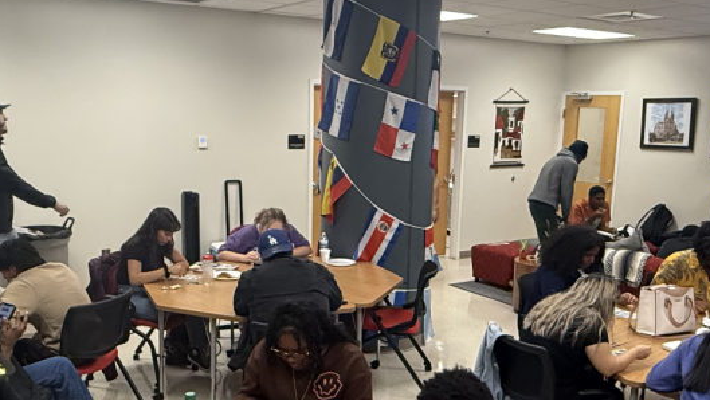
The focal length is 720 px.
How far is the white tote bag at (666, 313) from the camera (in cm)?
428.1
